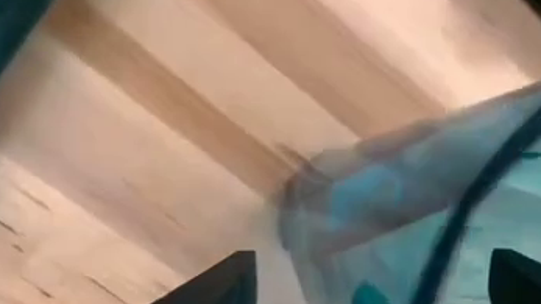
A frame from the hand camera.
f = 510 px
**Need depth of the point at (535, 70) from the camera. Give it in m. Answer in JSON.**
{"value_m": 0.220}

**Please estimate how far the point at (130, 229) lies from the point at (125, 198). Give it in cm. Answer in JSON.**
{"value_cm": 1.2}

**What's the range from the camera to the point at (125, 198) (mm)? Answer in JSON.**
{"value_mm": 198}

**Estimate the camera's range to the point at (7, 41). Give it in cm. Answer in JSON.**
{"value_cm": 18.8}

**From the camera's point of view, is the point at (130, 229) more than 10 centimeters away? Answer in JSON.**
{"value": true}

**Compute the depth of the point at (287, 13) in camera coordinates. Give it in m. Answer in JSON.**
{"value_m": 0.204}

